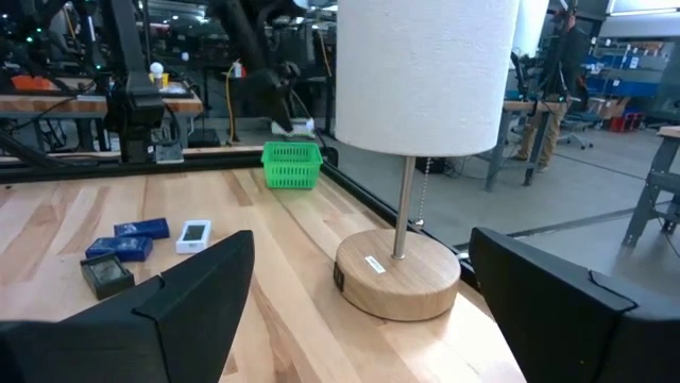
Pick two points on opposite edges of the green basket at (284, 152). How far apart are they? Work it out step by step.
Real size ≈ 10.5 cm
Opposite edges: (264, 164), (321, 164)
Size in pixels = 321 - 264 = 57 px
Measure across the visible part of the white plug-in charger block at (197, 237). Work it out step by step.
Real size ≈ 3.6 cm
Opposite edges: (180, 237), (208, 237)
Size in pixels = 208 - 180 = 28 px
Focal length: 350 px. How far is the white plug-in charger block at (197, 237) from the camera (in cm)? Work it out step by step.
Distance = focal length * real size / size in pixels = 350 * 3.6 / 28 = 45.0 cm
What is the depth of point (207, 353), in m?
0.076
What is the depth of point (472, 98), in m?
0.268
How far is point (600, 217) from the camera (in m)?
2.876
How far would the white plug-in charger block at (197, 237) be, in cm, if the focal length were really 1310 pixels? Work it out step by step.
Distance = focal length * real size / size in pixels = 1310 * 3.6 / 28 = 168.4 cm
